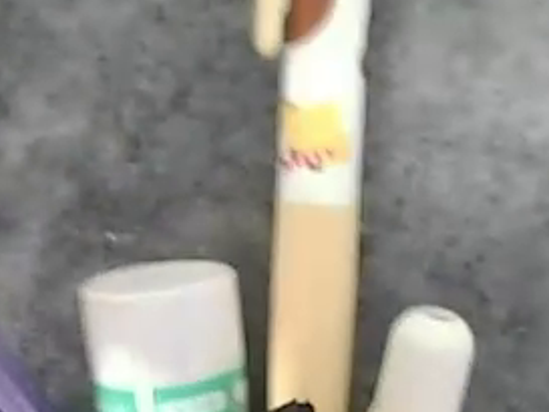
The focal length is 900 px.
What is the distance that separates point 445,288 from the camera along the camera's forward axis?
12.9 centimetres

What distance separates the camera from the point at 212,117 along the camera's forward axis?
133 millimetres

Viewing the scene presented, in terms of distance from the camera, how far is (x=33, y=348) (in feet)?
0.461

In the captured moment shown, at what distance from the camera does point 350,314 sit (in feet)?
0.422

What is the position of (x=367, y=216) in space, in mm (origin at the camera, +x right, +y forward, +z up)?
(13, 130, -1)

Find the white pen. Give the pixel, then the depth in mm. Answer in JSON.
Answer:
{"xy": [409, 408], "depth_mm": 123}

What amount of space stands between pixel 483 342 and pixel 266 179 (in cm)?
3.9

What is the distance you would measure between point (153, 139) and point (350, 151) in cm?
2.9

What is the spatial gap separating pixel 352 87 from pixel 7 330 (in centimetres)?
6.3

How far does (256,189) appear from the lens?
0.435ft

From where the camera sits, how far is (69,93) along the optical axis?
0.136 metres

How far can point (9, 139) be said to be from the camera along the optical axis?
0.138 m

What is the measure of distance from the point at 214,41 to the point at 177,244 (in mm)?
29

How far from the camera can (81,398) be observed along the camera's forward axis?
140mm

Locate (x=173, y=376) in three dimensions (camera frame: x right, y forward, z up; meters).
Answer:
(-0.013, 0.123, -0.023)
